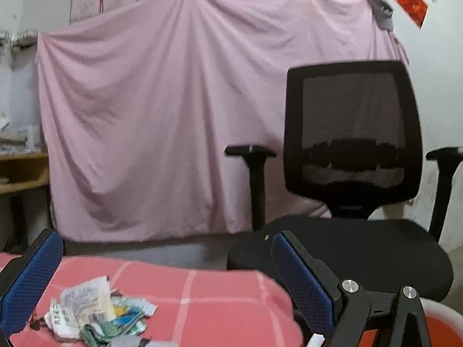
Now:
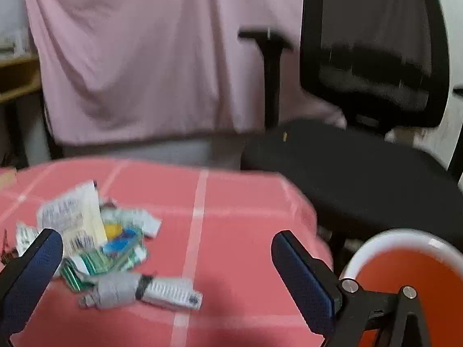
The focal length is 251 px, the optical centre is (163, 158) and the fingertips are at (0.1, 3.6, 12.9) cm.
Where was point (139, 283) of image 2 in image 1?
[140, 342]
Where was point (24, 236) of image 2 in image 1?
[56, 308]
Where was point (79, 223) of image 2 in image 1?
[95, 303]
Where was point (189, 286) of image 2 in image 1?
out of view
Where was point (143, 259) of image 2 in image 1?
[143, 330]
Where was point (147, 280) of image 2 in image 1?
[146, 341]
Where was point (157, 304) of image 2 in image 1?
out of view
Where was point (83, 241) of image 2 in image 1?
[98, 316]
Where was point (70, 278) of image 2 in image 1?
[90, 338]
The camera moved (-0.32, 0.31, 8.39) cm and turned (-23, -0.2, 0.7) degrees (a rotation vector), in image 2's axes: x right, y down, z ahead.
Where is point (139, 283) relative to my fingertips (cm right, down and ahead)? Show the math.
Match in image 1: (140, 342)
Lens distortion: too large to triangulate
Depth ≈ 14.4 cm
Right of the camera ≈ -1.5 cm
Down from the camera ≈ 7.9 cm
Offset = (right, down, depth) − fingertips = (-1.5, 7.9, 14.4) − (0.1, 3.6, 12.9) = (-1.6, 4.3, 1.5) cm
Would closing now pinch that exact spot? no
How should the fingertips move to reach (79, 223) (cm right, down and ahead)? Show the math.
Match in image 1: (95, 303)
Lens distortion: too large to triangulate
Depth ≈ 19.2 cm
Right of the camera ≈ -6.9 cm
Down from the camera ≈ 5.3 cm
Offset = (right, down, depth) − fingertips = (-6.9, 5.3, 19.2) − (0.1, 3.6, 12.9) = (-7.0, 1.7, 6.3) cm
Would closing now pinch that exact spot? no
